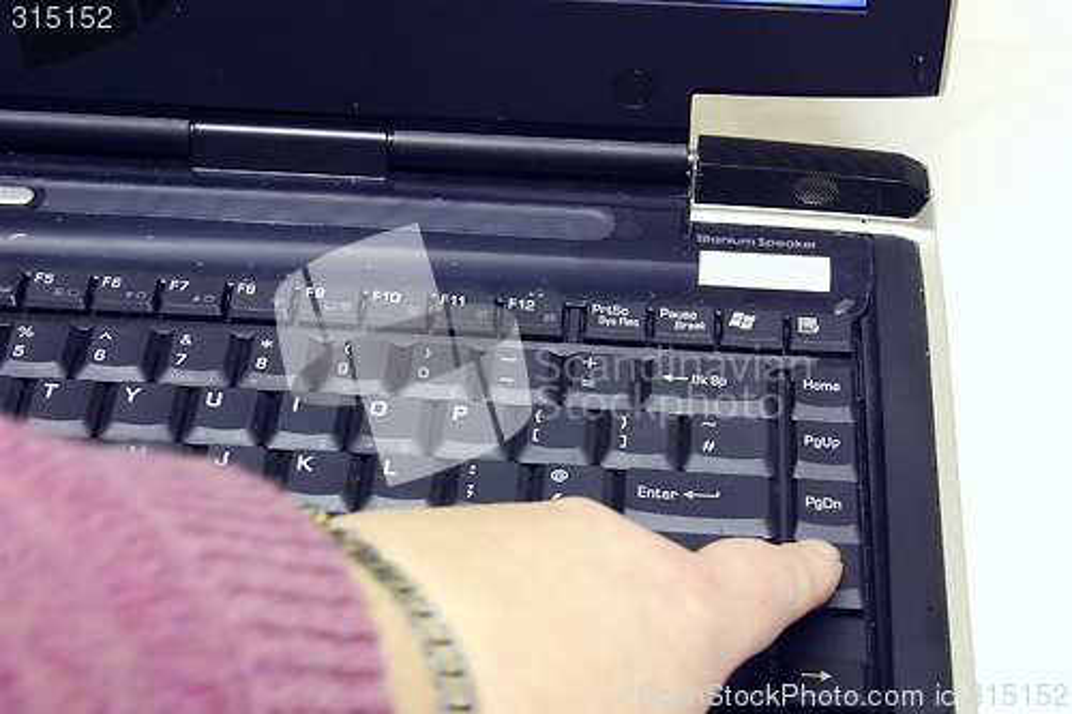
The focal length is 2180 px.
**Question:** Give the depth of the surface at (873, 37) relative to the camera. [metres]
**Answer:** Around 0.556 metres.

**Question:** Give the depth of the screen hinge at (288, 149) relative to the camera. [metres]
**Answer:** Around 0.587 metres.

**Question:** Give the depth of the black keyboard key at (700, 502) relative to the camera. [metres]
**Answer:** Around 0.521 metres.

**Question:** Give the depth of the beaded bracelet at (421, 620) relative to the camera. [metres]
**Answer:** Around 0.434 metres.

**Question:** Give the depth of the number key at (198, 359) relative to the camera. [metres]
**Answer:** Around 0.545 metres.

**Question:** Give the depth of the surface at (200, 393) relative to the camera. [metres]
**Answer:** Around 0.541 metres.

